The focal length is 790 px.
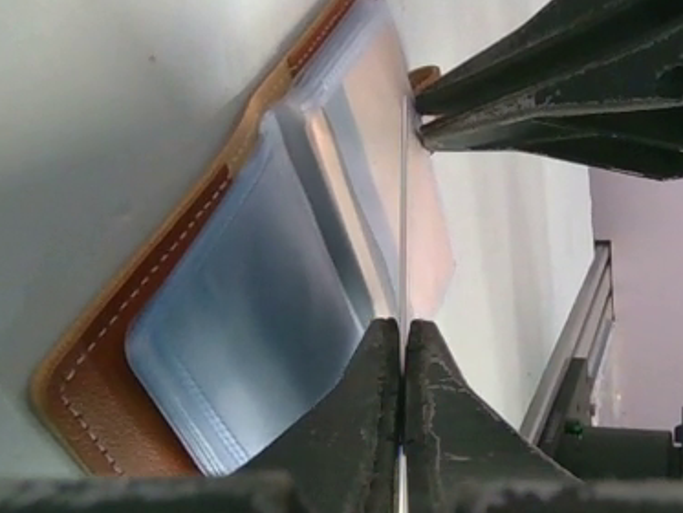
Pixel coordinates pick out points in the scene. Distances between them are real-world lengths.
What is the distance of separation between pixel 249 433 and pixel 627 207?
0.605 m

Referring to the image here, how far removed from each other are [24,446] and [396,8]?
0.185 m

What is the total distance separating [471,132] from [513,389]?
0.195m

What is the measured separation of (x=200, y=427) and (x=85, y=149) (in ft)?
0.170

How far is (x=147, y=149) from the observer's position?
146mm

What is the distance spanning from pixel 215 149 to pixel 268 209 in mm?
16

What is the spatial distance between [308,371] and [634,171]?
0.392 ft

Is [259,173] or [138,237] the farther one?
[259,173]

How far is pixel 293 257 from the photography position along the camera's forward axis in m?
0.173

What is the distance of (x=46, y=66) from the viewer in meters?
0.125

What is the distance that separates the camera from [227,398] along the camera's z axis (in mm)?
150

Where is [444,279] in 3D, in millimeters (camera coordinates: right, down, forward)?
(35, 8, 261)

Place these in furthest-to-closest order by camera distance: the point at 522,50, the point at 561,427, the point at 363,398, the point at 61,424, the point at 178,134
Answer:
the point at 561,427 > the point at 522,50 > the point at 178,134 > the point at 61,424 > the point at 363,398

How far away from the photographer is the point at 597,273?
0.642 meters

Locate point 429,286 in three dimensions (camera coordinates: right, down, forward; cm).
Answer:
(2.8, 0.9, 24.3)

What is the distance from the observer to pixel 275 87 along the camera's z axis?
0.591ft

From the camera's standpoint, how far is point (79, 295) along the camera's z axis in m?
0.130

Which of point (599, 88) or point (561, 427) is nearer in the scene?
point (599, 88)

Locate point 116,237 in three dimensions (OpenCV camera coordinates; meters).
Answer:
(-0.038, -0.003, 0.139)

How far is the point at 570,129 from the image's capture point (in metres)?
0.213

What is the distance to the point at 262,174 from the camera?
16.6 centimetres

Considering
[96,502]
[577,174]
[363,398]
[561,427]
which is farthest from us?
[577,174]

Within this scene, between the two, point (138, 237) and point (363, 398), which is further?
point (138, 237)
